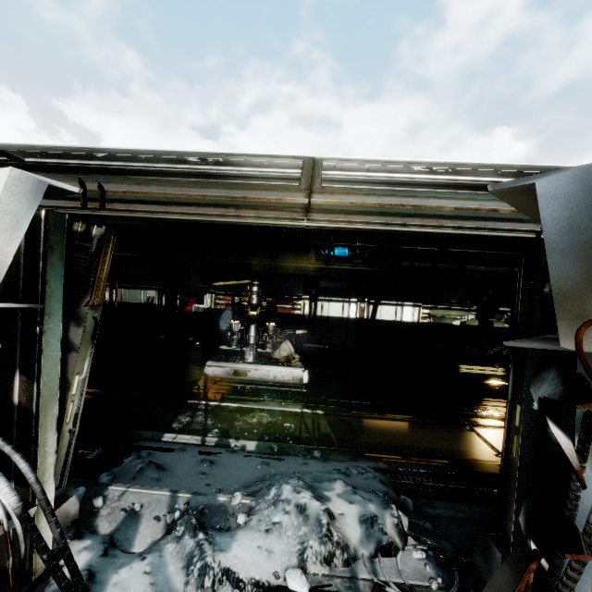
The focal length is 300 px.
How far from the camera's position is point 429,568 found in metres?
2.45

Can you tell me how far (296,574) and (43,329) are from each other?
2612 millimetres

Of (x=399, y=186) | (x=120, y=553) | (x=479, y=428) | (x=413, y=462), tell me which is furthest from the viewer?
(x=479, y=428)

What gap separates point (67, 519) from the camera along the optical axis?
2541mm

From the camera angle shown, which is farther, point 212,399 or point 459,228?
point 212,399

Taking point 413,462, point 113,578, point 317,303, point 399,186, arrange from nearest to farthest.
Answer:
1. point 113,578
2. point 399,186
3. point 413,462
4. point 317,303

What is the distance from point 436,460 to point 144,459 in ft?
15.0

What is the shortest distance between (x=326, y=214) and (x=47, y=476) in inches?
114

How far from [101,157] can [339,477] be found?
6008 mm

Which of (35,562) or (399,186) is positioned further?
(399,186)

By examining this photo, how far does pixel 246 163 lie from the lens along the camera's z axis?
4680mm

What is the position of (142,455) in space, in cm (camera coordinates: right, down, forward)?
(-229, 239, 443)

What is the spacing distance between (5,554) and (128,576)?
0.92 metres

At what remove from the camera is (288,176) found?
3.57 metres

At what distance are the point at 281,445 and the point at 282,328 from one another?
5.54 metres

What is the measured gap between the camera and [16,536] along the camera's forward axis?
2156mm

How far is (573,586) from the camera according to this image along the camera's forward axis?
1.30 metres

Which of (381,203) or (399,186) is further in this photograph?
(399,186)

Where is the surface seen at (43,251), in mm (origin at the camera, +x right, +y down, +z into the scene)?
(-1791, -318, 2096)

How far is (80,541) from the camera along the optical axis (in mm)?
2426

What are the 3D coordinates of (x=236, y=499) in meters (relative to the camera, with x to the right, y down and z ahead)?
(-0.62, 2.12, 3.08)

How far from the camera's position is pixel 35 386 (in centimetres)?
212

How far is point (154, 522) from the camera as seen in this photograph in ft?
9.05
